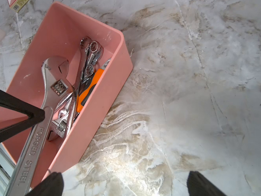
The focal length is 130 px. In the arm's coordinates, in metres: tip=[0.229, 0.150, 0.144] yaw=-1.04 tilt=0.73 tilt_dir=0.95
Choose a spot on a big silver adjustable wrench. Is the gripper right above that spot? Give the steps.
Big silver adjustable wrench: at (36, 142)
Spot straight below the gripper: (154, 151)
Offset right in the image ≈ -0.151 m
Offset up in the image ≈ 0.015 m
Image right, in the arm's axes = (cos(yaw), sin(yaw)) = (cos(-1.04), sin(-1.04)) = (0.506, -0.862)
Image up, in the arm's axes = (-sin(yaw), cos(yaw)) = (0.862, 0.506)
Move = offset right * image right + offset up * image up = -0.151 * (0.506, -0.862) + 0.015 * (0.862, 0.506) = (-0.063, 0.138) m
Goal = tip + move = (0.229, 0.150) + (-0.063, 0.138) = (0.166, 0.288) m
Length of the move = sqrt((-0.063)^2 + 0.138^2) = 0.152 m
Lined up (within 0.02 m)? 0.152 >= 0.02, so no
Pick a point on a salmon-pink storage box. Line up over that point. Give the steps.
Salmon-pink storage box: at (99, 108)
Spot straight below the gripper: (154, 151)
Offset right in the image ≈ -0.077 m
Offset up in the image ≈ 0.064 m
Image right, in the arm's axes = (cos(yaw), sin(yaw)) = (cos(-1.04), sin(-1.04)) = (0.506, -0.862)
Image up, in the arm's axes = (-sin(yaw), cos(yaw)) = (0.862, 0.506)
Move = offset right * image right + offset up * image up = -0.077 * (0.506, -0.862) + 0.064 * (0.862, 0.506) = (0.016, 0.099) m
Goal = tip + move = (0.229, 0.150) + (0.016, 0.099) = (0.245, 0.249) m
Length of the move = sqrt(0.016^2 + 0.099^2) = 0.100 m
Already lined up (within 0.02 m)? 0.100 >= 0.02, so no
